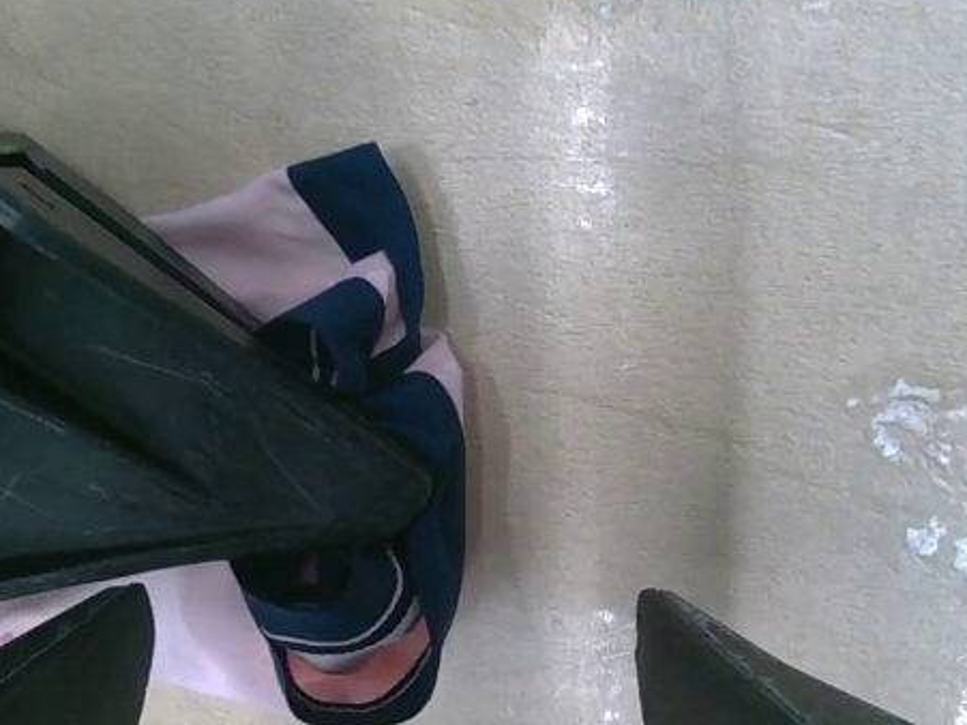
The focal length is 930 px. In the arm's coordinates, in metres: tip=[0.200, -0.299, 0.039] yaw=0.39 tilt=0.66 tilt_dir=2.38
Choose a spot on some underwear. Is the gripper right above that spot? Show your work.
Underwear: at (440, 490)
Spot straight below the gripper: (398, 600)
Offset right in the image ≈ 0.004 m
Offset up in the image ≈ 0.016 m
Image right, in the arm's axes = (cos(yaw), sin(yaw)) = (cos(0.39), sin(0.39)) = (0.925, 0.380)
Image up, in the arm's axes = (-sin(yaw), cos(yaw)) = (-0.380, 0.925)
Move = offset right · image right + offset up · image up = 0.004 · (0.925, 0.380) + 0.016 · (-0.380, 0.925) = (-0.002, 0.016) m
Target = tip + move = (0.200, -0.299) + (-0.002, 0.016) = (0.198, -0.283) m
Distance to move = √((-0.002)² + 0.016²) = 0.016 m
Lined up (within 0.02 m)? 0.016 < 0.02, so yes
